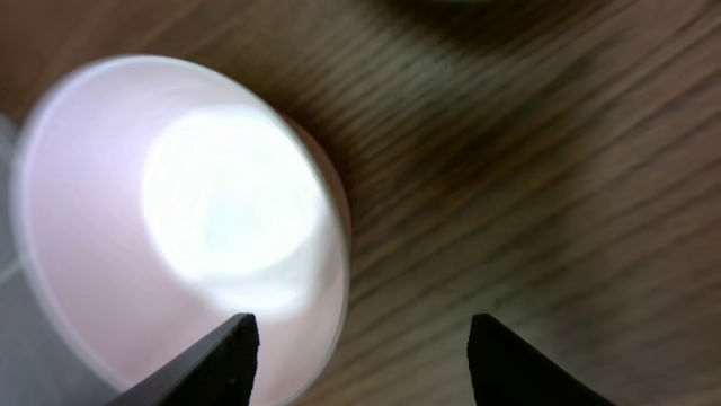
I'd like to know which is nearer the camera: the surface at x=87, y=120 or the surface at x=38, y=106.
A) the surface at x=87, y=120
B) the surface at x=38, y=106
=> A
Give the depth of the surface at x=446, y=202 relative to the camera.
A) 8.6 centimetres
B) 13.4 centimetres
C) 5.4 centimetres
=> B
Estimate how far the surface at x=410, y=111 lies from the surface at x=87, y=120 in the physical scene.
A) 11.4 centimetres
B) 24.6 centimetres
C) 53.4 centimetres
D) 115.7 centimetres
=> A
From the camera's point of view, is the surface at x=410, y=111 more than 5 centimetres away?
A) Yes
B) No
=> A
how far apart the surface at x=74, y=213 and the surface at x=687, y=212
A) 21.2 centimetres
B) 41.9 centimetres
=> A
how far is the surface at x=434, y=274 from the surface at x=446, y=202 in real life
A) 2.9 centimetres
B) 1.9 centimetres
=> A
